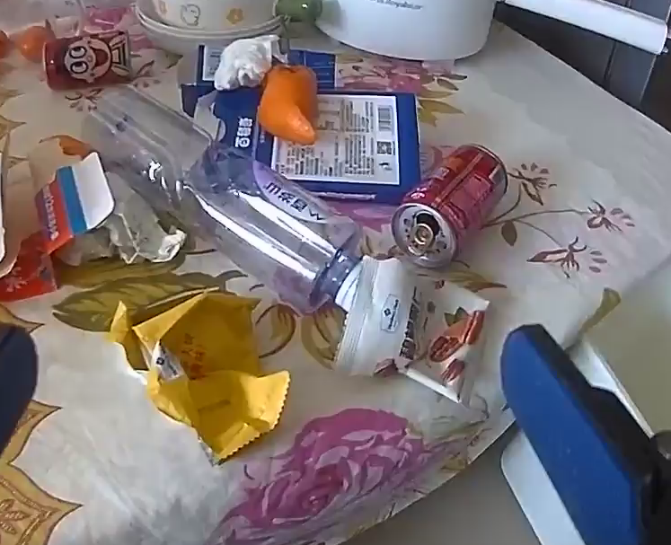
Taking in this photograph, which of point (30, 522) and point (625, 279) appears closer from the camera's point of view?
point (30, 522)

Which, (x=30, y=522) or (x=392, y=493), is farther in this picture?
(x=392, y=493)

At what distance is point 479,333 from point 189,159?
0.205 meters

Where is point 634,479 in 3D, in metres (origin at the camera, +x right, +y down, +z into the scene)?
(0.045, 0.033, 0.070)

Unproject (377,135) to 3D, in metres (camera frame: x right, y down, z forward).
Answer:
(0.032, -0.101, 0.402)

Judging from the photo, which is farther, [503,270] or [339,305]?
[503,270]

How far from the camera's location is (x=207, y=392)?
259 millimetres

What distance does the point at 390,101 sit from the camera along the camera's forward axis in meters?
0.413

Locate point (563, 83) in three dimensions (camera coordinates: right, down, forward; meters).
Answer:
(0.269, -0.206, 0.572)

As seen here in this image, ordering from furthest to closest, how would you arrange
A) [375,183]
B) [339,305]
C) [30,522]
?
[375,183] → [339,305] → [30,522]

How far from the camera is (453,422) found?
31.3 centimetres

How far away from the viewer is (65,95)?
471 millimetres

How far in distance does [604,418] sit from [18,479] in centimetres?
27.0

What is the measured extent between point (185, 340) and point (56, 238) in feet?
0.354

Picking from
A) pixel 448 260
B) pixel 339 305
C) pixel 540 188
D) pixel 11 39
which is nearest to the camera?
pixel 339 305

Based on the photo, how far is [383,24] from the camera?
1.702 feet

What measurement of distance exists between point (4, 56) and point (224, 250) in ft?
1.320

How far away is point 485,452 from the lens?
603mm

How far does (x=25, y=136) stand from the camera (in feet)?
1.388

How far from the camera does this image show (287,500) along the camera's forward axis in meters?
0.277

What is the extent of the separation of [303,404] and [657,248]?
31.1 cm

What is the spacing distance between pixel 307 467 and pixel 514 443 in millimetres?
358

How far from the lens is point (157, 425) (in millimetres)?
275
